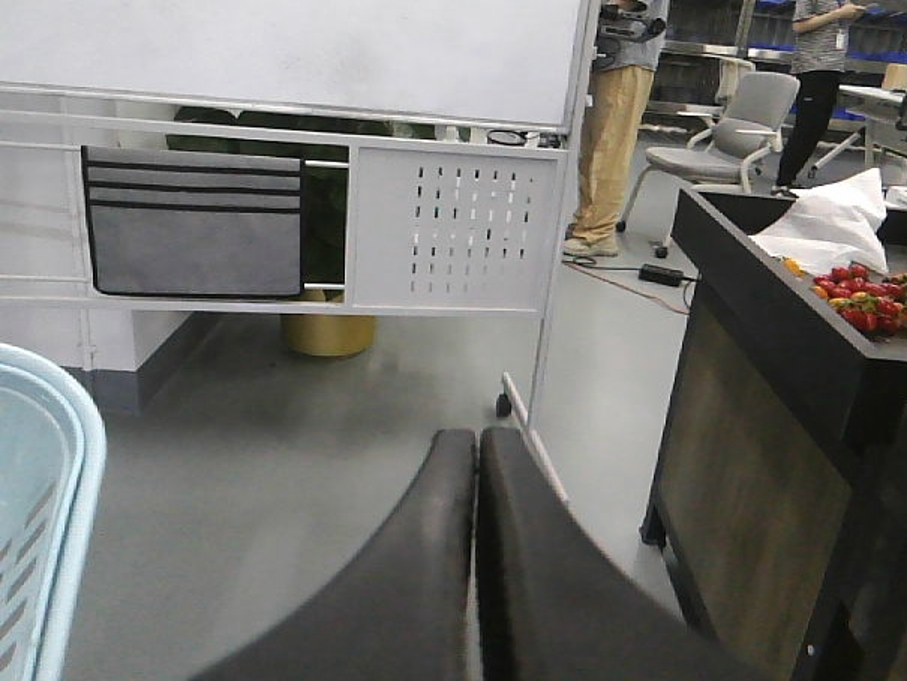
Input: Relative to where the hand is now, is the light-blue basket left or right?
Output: Left
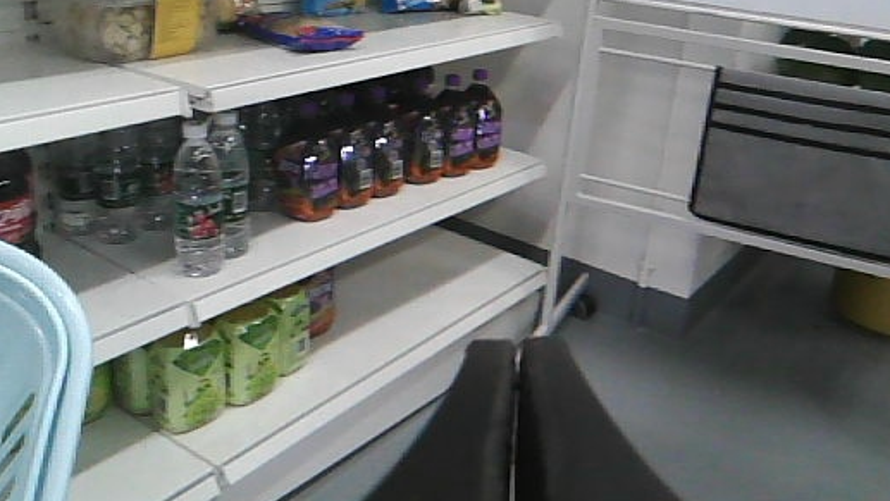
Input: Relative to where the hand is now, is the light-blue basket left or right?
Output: Left
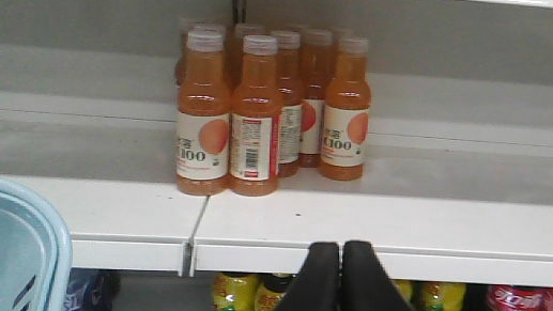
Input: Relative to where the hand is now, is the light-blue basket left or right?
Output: Left
